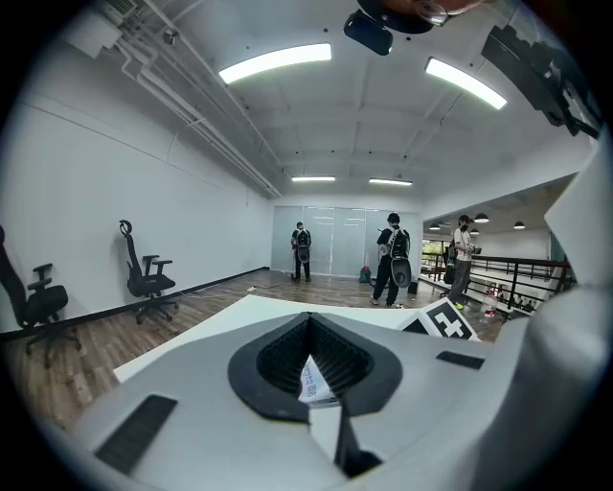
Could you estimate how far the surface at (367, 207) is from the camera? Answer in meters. 4.495m
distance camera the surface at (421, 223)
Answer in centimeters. 410.9cm
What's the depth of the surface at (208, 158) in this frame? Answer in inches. 89.0in
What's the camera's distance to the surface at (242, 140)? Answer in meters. 2.814m
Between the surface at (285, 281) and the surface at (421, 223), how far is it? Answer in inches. 186.0in
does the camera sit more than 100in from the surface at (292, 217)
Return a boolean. true
